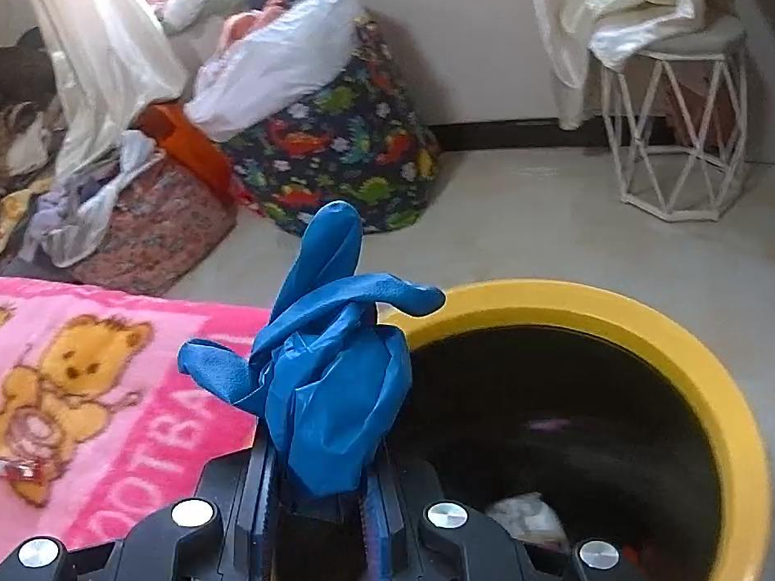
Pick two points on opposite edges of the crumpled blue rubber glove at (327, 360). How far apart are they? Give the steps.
True size ≈ 4.7 cm
Edges: (262, 425), (408, 281)
Size in the image = sqrt((408 - 262)^2 + (425 - 281)^2) = 205 px
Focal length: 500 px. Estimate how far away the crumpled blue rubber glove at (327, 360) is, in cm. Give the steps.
Depth = focal length * true size / size in the image = 500 * 4.7 / 205 = 11.5 cm
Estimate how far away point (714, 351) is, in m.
0.687
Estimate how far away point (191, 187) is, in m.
1.585
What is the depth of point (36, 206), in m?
1.539
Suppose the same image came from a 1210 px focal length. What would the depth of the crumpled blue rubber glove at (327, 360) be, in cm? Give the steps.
Depth = focal length * true size / size in the image = 1210 * 4.7 / 205 = 27.7 cm
